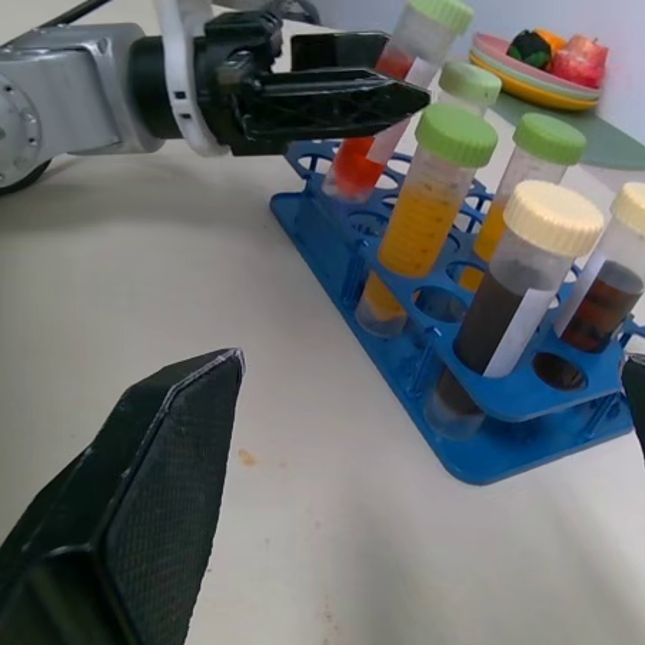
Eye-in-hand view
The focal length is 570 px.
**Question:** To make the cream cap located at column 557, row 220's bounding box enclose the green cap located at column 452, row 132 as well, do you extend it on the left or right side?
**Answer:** Left

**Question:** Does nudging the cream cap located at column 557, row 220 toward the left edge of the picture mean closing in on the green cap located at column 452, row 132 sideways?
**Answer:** Yes

